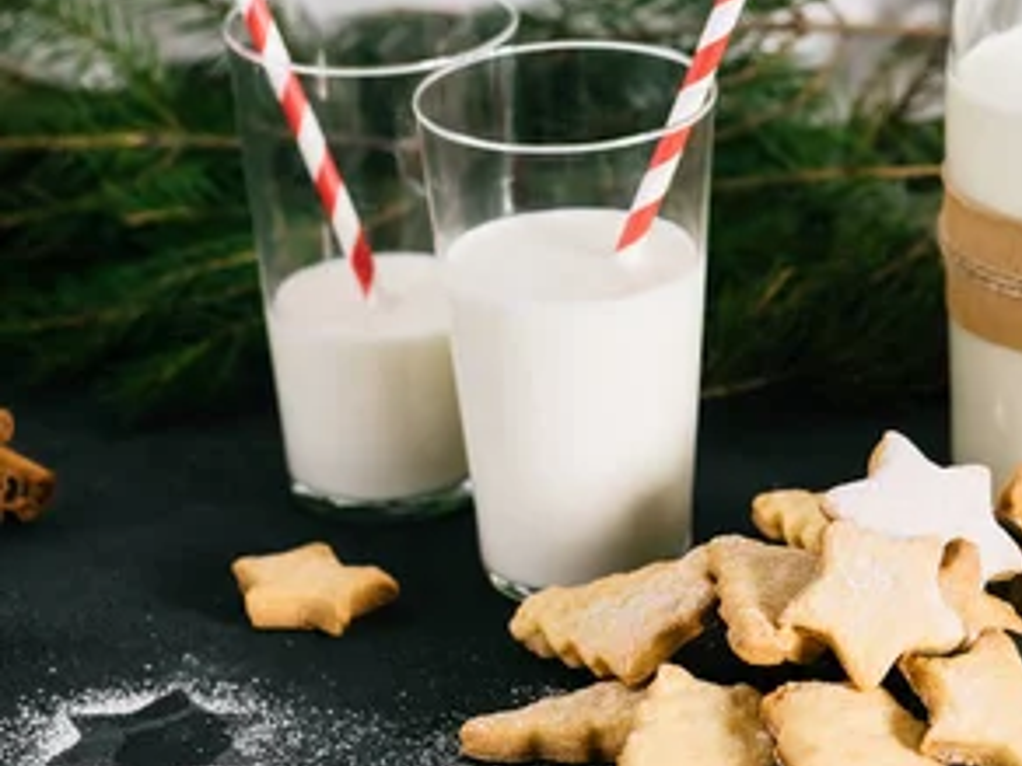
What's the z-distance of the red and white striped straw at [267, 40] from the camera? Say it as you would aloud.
Forty-eight inches.

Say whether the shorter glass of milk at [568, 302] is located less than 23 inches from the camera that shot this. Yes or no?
No.

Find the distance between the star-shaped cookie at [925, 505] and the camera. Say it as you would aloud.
Forty-four inches.

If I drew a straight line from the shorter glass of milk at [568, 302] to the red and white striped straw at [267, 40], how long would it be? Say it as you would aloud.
Five inches.

